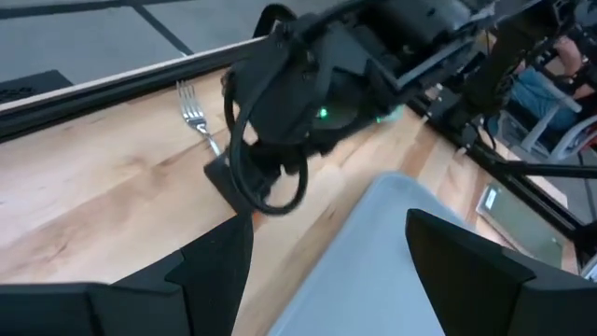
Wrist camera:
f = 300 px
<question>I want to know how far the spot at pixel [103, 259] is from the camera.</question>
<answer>It's 0.266 meters away.</answer>
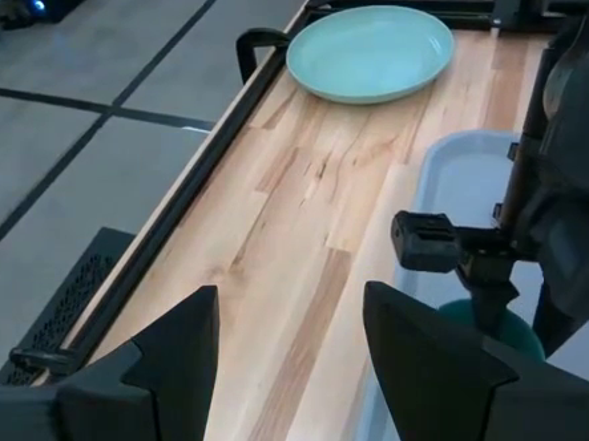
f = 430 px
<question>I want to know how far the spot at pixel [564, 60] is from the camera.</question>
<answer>It's 0.200 meters away.</answer>
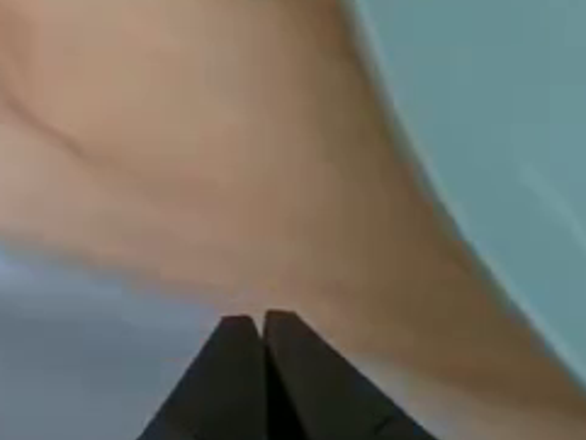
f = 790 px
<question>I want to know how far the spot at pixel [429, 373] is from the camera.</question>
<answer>It's 0.172 meters away.</answer>
